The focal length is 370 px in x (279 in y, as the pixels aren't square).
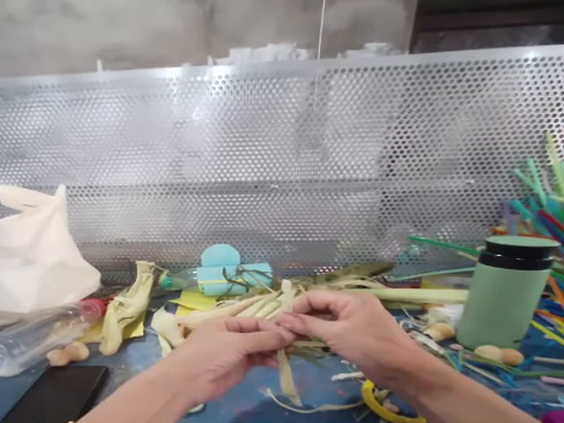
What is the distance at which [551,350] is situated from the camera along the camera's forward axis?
0.53 metres

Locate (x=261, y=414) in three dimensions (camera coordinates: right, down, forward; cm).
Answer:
(-1.5, 25.4, 31.5)

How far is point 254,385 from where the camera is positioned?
0.37 m

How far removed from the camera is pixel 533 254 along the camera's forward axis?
0.49 metres

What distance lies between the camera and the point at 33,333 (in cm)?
41.0

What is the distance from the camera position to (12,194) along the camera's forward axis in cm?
36.6

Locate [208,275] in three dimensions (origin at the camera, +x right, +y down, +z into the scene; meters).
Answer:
(-0.133, 0.152, 0.661)

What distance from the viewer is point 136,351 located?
0.43 meters

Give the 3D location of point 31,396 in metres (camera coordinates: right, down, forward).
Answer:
(-0.267, 0.259, 0.310)

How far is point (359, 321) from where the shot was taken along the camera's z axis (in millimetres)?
293

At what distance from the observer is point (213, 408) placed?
31.5cm

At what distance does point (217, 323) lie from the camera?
0.31 meters
